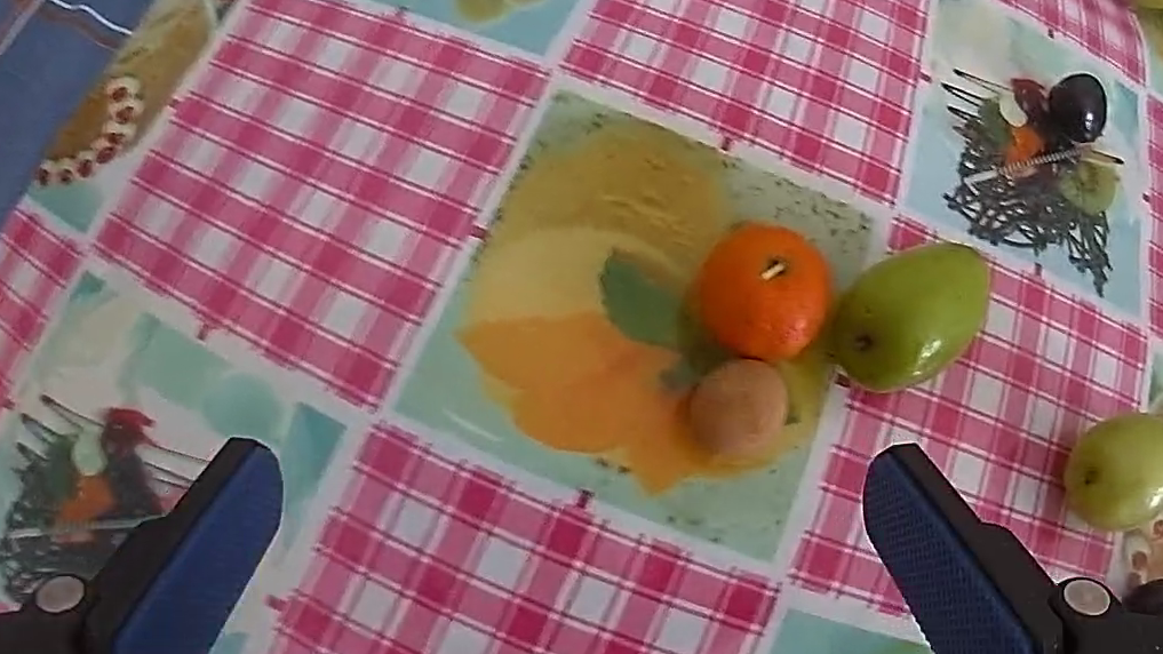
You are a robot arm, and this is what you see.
(1) The small brown fruit at pixel column 737, row 404 is the target. Which way does the dark plum have to move in the image to reach it, right or left?
Solution: left
(2) On screen, must the green mango move down or up to reach the dark plum?
Solution: up
(3) On the screen, to get to the dark plum, which vertical direction does the small brown fruit at pixel column 737, row 404 need to take?
Solution: up
(4) Is the small brown fruit at pixel column 737, row 404 too wide for the fingers, given they open to 10 mm?
Solution: yes
